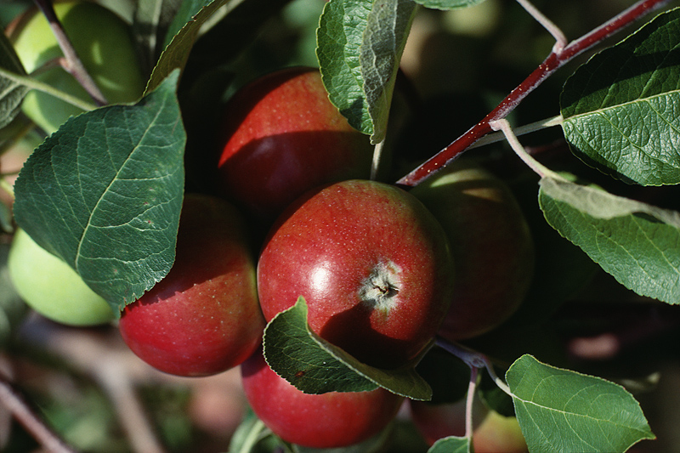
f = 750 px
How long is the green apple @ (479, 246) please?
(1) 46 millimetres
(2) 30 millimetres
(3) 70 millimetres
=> (3) 70 millimetres
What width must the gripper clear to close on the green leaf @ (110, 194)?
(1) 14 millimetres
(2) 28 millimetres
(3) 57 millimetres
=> (3) 57 millimetres
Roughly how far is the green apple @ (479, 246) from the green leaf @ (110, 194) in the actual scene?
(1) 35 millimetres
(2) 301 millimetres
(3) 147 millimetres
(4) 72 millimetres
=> (3) 147 millimetres
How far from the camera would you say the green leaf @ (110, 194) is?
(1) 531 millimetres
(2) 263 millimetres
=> (2) 263 millimetres
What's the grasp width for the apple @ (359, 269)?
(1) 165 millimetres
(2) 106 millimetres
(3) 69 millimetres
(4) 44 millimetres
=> (3) 69 millimetres
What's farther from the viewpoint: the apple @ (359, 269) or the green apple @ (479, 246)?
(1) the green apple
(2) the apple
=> (1) the green apple
